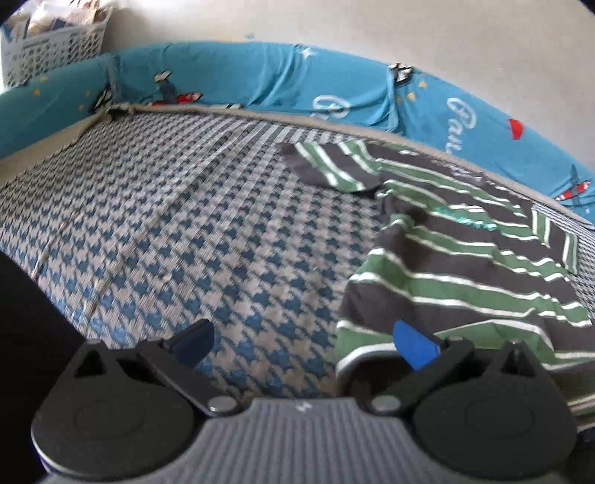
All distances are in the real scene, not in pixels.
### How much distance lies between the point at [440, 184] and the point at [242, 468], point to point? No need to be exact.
Roughly 47 cm in a straight line.

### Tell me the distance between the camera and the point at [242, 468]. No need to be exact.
I'd say 4 cm.

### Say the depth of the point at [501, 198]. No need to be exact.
Maybe 43 cm.

